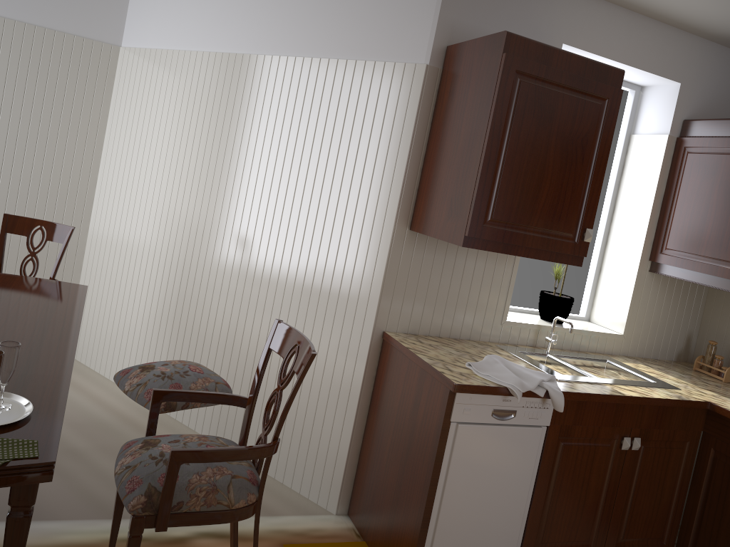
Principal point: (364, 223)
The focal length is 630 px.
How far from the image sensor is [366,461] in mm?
2633

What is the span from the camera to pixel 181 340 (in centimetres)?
335

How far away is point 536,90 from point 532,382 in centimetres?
105

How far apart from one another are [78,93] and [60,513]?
245cm

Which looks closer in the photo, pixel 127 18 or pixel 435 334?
pixel 435 334

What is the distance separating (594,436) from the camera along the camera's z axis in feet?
7.90

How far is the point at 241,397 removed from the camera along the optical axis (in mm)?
1954

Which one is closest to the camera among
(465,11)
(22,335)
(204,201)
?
(22,335)

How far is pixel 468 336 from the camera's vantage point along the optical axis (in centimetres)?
284

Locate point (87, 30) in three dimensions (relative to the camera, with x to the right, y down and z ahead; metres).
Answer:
(-1.67, -1.16, 3.79)

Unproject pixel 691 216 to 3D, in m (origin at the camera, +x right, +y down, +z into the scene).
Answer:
(1.54, -0.03, 2.98)

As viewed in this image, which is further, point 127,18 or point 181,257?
point 127,18

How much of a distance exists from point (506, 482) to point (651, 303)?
144 centimetres

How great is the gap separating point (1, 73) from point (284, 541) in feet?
9.90

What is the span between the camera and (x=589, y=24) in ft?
9.39

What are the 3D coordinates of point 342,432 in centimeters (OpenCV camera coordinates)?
(-10, 90, 271)

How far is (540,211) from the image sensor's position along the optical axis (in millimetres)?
2337

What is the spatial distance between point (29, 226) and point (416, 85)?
1.95 m

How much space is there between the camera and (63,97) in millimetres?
3785

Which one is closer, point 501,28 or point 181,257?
point 501,28

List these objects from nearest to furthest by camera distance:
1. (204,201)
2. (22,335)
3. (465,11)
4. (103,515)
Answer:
(22,335), (103,515), (465,11), (204,201)

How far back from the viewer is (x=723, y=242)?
2806 millimetres

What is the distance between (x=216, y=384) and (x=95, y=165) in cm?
214
